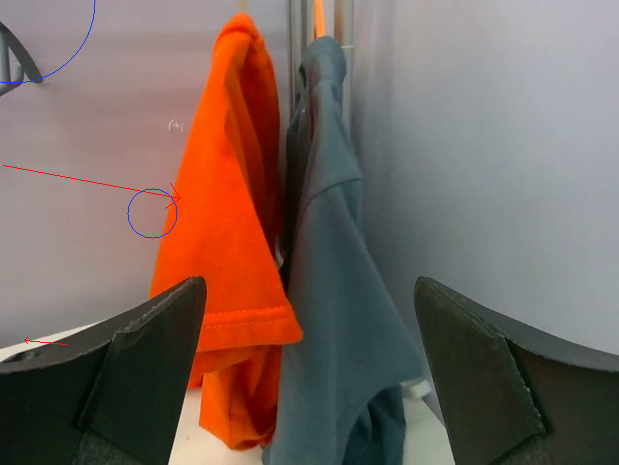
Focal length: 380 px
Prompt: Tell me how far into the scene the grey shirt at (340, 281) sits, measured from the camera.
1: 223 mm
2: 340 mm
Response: 1

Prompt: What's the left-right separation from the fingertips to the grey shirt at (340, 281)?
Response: Right: 18 mm.

